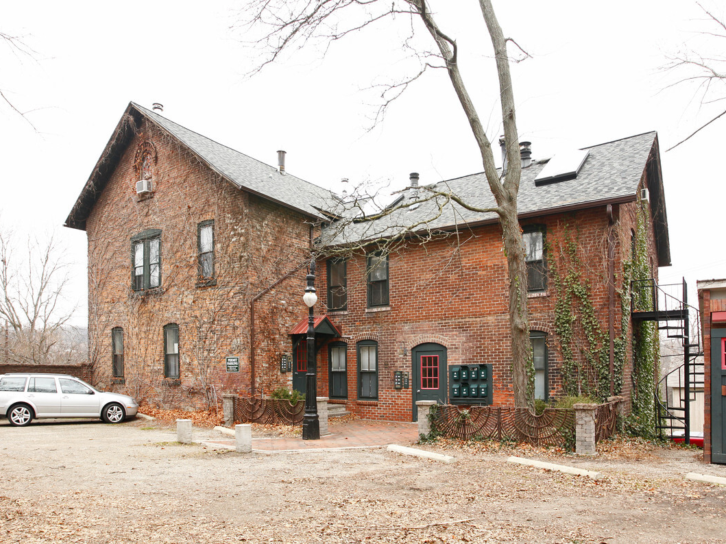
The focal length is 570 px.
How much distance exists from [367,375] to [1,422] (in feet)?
33.1

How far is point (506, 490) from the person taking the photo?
24.1ft

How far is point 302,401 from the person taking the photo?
13.9m

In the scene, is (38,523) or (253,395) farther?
(253,395)

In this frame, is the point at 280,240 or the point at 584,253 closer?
the point at 584,253

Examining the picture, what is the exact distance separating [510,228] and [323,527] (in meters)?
7.90

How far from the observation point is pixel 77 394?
15182 mm

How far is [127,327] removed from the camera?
61.9ft

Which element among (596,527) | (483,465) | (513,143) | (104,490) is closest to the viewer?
(596,527)

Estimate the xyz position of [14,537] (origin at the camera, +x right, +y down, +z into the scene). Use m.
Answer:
(-3.25, 2.47, 5.38)

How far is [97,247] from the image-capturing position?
20.3 m

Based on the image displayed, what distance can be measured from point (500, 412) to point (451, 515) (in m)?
5.32

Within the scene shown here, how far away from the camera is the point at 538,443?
1074cm

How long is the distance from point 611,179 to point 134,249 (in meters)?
14.6

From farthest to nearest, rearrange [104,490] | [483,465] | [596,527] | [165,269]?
[165,269] → [483,465] → [104,490] → [596,527]

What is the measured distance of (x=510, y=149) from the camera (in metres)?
12.2

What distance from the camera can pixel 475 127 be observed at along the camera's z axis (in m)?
12.4

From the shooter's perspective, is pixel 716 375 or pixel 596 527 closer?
pixel 596 527

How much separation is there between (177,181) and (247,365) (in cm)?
638

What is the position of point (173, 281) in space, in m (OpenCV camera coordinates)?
(-5.82, 0.28, 17.71)

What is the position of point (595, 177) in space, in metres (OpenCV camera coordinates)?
(5.84, -2.39, 14.42)

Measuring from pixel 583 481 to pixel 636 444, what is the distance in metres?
4.98

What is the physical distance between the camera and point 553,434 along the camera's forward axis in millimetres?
10657
